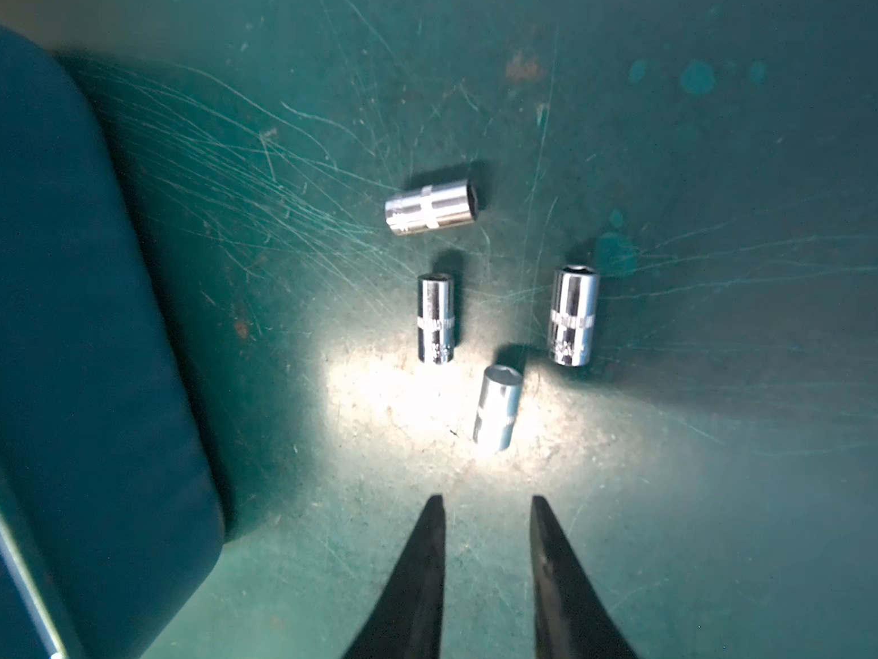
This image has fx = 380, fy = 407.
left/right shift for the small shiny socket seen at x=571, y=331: right 0.03 m
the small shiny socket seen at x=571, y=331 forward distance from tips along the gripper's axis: 0.03 m
